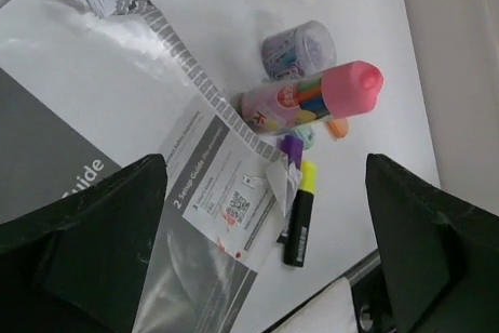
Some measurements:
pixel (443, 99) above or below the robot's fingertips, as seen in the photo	Above.
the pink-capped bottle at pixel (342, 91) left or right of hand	Right.
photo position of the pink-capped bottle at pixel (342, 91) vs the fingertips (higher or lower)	Higher.
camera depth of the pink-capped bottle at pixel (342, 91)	32.7 cm.
